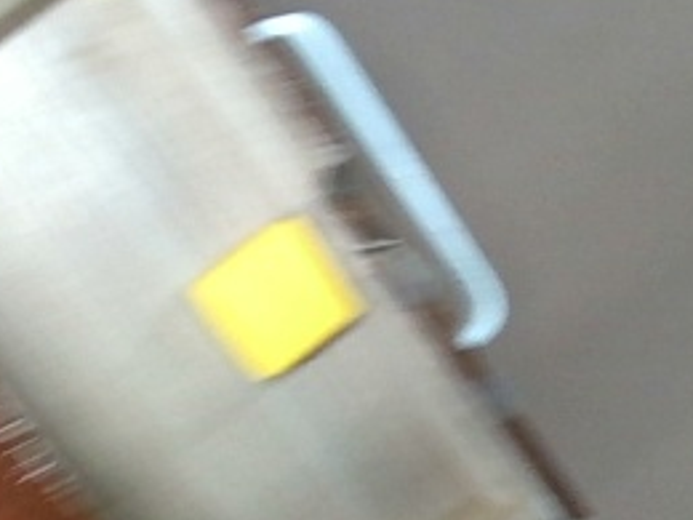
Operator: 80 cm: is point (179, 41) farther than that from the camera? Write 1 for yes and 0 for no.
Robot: 0
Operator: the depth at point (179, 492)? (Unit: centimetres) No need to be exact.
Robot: 46 cm.
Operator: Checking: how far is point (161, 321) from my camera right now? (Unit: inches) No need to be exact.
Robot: 18 in.
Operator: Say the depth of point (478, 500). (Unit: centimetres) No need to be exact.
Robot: 49 cm.
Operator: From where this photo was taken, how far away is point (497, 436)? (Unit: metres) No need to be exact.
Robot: 0.44 m.
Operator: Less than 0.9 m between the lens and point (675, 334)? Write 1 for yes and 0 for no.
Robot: 1
